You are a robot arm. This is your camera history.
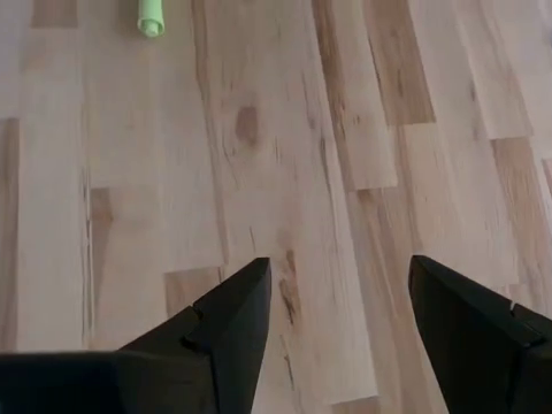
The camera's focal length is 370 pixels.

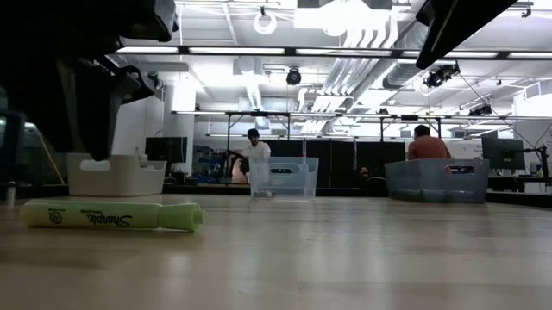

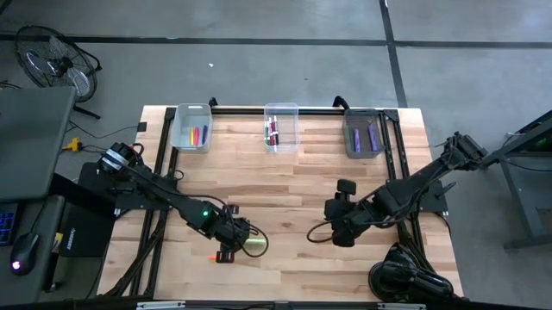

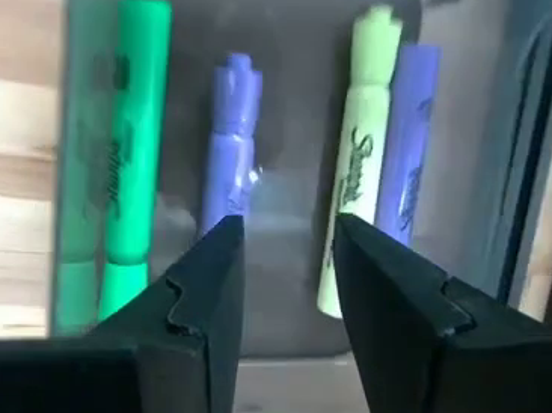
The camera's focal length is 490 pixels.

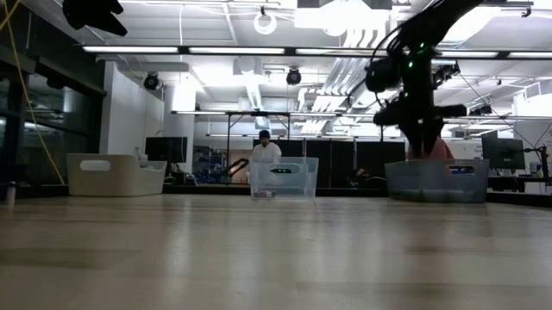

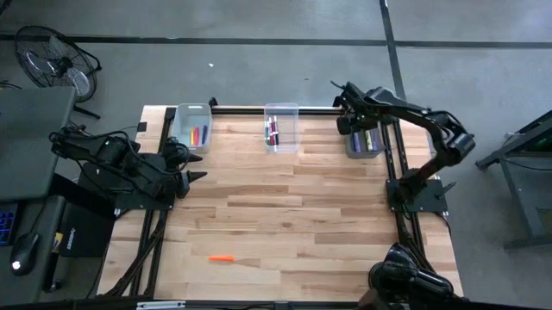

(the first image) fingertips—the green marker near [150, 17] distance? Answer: 10.3 in.
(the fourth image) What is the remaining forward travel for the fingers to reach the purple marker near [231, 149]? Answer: 3.1 in.
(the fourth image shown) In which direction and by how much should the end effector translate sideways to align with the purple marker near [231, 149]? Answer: 0.7 in left.
